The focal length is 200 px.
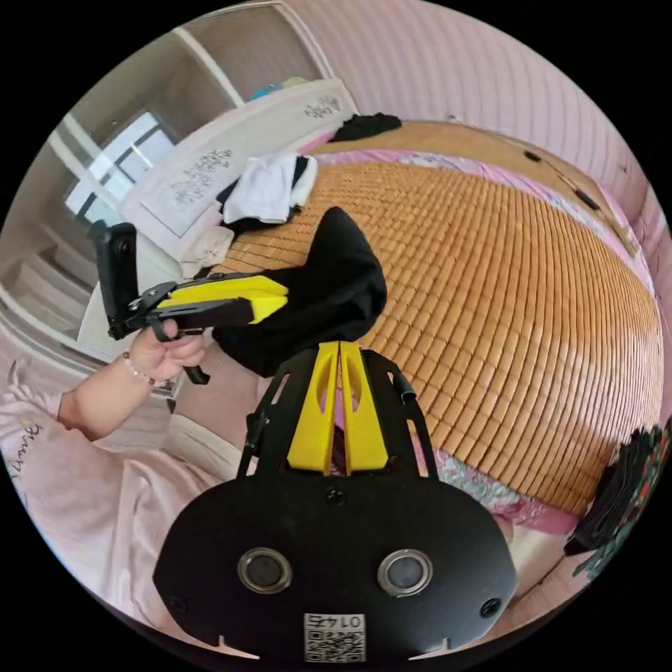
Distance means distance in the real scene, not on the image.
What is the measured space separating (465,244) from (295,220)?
1.724ft

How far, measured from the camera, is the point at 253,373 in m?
0.41

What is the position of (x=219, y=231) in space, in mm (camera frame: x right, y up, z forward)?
(-496, 469, 656)

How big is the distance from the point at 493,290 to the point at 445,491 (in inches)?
14.93

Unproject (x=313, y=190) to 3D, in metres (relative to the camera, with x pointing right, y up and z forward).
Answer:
(-0.091, 0.583, 0.616)

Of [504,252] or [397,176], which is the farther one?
[397,176]

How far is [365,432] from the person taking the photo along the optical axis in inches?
2.66

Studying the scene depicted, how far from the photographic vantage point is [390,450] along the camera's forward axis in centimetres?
6.1

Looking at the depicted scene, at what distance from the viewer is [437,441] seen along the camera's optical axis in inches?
9.49

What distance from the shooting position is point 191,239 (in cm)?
81.5

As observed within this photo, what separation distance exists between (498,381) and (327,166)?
104.4cm

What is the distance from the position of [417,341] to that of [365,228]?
32.0cm

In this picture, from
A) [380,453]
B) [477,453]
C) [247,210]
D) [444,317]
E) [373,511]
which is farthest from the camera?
[247,210]

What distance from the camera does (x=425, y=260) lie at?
0.35 metres

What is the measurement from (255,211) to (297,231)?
0.482 feet

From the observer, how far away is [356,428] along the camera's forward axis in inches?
2.72

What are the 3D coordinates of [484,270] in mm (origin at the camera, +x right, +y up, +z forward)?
(284, 141, 301)

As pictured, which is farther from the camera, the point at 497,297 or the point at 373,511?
the point at 497,297

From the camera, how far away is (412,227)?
1.296 feet

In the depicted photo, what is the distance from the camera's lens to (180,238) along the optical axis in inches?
30.35

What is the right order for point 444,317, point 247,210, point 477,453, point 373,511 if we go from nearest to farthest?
1. point 373,511
2. point 477,453
3. point 444,317
4. point 247,210

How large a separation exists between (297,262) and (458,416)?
494mm
